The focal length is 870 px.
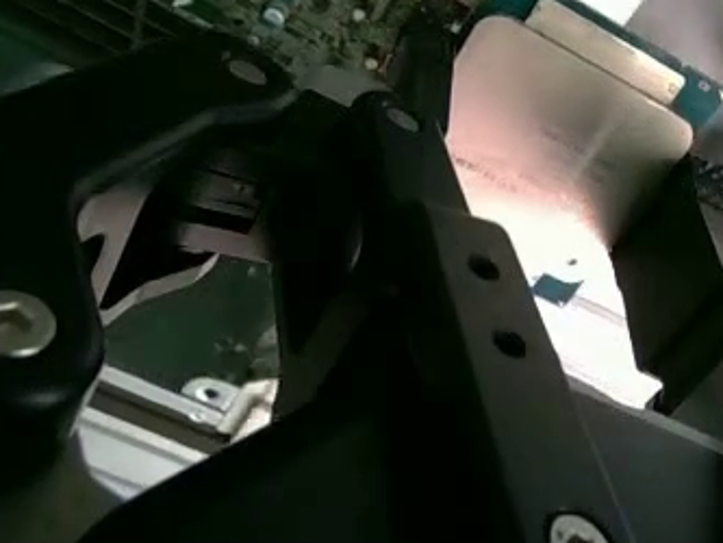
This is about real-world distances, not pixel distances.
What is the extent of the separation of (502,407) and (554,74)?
0.260 feet

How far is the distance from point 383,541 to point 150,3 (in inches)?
13.04

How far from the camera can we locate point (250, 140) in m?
0.11

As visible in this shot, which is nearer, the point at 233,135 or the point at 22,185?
the point at 22,185

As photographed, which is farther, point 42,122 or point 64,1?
point 64,1

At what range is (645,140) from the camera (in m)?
0.14

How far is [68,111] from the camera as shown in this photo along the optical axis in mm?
91

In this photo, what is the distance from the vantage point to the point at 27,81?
36.8 cm

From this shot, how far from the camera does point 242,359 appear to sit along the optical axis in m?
0.29

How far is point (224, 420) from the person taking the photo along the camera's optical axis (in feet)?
0.94

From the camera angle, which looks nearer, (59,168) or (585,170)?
(59,168)

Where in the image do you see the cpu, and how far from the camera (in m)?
(561,129), 0.139 m

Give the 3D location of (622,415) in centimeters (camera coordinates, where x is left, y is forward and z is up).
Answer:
(-2.6, 8.5, -1.4)

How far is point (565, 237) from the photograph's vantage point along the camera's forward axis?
150mm

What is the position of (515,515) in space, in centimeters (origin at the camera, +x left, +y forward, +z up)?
(-1.1, 6.3, -1.8)

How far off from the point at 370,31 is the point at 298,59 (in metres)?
0.03

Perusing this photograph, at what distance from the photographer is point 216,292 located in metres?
0.33

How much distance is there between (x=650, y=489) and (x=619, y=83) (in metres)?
0.08
